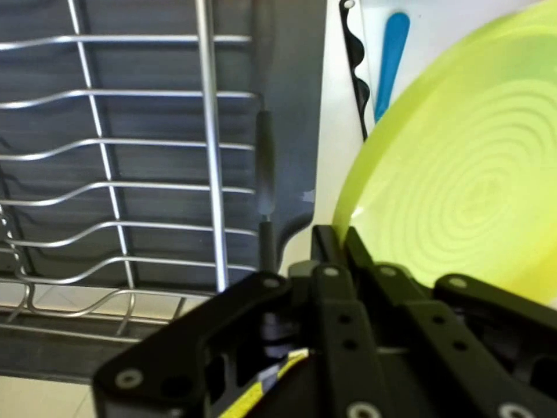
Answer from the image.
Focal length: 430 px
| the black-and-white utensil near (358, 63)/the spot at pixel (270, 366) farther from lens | the black-and-white utensil near (358, 63) |
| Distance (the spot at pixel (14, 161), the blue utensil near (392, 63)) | 35.4 cm |
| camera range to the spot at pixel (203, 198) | 29.1 cm |
